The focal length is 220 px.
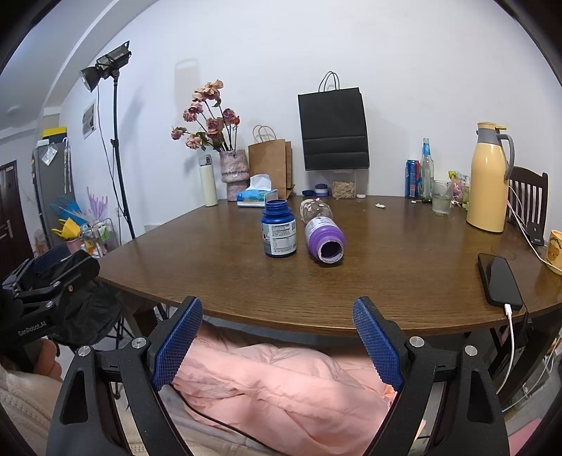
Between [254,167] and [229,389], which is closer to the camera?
[229,389]

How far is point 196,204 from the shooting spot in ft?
3.934

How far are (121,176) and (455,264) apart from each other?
1343 mm

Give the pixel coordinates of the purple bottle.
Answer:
(323, 233)

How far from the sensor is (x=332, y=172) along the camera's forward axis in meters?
0.899

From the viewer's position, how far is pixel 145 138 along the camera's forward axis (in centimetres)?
113.7

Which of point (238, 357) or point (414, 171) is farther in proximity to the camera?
point (414, 171)

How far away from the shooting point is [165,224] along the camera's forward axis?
74.3 centimetres

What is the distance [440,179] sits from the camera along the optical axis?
734 mm

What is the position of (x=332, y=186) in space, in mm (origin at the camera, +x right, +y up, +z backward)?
(223, 211, -838)

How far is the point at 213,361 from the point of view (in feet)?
0.808

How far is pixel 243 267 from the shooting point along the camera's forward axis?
37.7cm

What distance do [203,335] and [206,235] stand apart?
0.269m

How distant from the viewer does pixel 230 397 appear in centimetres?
23.5

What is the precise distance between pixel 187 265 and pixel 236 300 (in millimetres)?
169

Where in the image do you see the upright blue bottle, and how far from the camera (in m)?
(279,230), 0.378 m

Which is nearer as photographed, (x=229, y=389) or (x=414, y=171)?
(x=229, y=389)

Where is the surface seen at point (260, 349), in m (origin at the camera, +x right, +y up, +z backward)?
(-0.027, -0.172, -0.300)

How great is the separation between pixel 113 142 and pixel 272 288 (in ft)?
3.717
